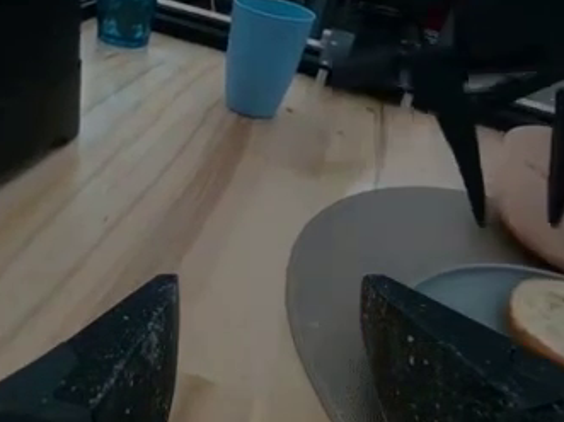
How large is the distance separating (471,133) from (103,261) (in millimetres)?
212

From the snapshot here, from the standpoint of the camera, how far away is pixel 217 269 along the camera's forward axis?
334 millimetres

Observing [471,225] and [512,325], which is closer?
[512,325]

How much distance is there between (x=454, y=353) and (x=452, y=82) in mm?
231

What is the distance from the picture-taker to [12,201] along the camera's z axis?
33.6 cm

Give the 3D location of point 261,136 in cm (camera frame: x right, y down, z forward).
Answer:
(-2.0, -6.8, 50.9)

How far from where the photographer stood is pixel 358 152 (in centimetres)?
53.6

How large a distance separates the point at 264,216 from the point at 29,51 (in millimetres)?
191

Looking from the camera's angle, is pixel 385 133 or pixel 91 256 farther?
pixel 385 133

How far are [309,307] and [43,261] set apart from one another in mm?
154

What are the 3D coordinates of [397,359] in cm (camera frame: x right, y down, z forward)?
(1.8, 2.4, 9.0)

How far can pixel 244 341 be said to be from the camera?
289 mm

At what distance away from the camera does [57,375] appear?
0.064 meters

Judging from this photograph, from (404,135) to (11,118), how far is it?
15.77 inches

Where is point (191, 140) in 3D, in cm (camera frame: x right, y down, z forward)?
(-7.9, -6.1, 47.1)

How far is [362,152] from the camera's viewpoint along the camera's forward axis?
1.761 ft

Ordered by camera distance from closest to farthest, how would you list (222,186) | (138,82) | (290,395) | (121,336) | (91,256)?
(121,336), (290,395), (91,256), (222,186), (138,82)

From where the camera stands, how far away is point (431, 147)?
59.0cm

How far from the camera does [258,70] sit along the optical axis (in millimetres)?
513

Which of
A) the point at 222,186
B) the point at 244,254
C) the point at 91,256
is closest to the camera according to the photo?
the point at 91,256

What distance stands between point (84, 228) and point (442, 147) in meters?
0.400

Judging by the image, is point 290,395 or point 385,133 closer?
point 290,395

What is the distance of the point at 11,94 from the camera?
32.9 centimetres
